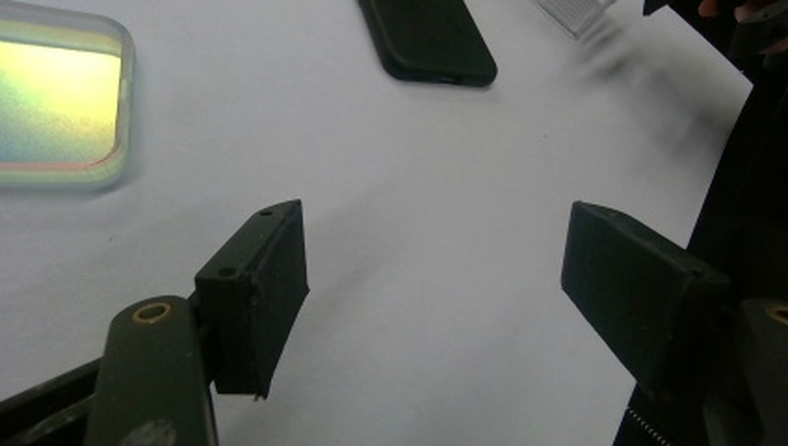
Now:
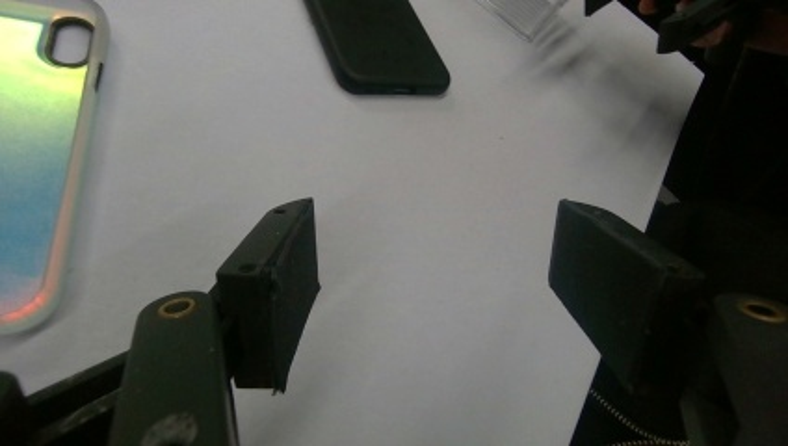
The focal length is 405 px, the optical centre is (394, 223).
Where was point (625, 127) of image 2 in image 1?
[671, 135]
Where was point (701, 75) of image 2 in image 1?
[750, 85]
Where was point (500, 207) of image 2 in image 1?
[543, 208]
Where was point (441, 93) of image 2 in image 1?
[486, 86]
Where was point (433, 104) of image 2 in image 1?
[478, 97]
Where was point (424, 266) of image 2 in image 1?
[464, 264]
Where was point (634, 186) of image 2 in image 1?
[679, 197]
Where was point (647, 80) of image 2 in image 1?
[695, 88]
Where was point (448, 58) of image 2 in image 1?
[495, 49]
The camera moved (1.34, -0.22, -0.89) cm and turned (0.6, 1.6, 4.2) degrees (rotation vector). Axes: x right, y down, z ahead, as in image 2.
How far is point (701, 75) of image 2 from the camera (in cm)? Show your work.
Match in image 1: (750, 85)
Lens distortion: small
With the camera's turn undone = (750, 85) rotated by (-0.6, -1.6, -4.2) degrees = (719, 68)
Parallax in x = 719 − 701 = 18 px
Pixels from centre = 719 − 394 = 325 px
Depth = (focal length × move right − pixels from centre × move ahead) / parallax = (405 × 1.34 − 325 × (-0.89)) / 18 = (542.7 − (-289.25)) / 18 = 831.95 / 18 = 46.2 cm
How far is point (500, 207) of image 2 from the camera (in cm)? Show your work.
Match in image 1: (543, 208)
Lens distortion: small
With the camera's turn undone = (543, 208) rotated by (-0.6, -1.6, -4.2) degrees = (529, 202)
Parallax in x = 529 − 500 = 29 px
Pixels from centre = 529 − 394 = 135 px
Depth = (focal length × move right − pixels from centre × move ahead) / parallax = (405 × 1.34 − 135 × (-0.89)) / 29 = (542.7 − (-120.15)) / 29 = 662.85 / 29 = 22.9 cm
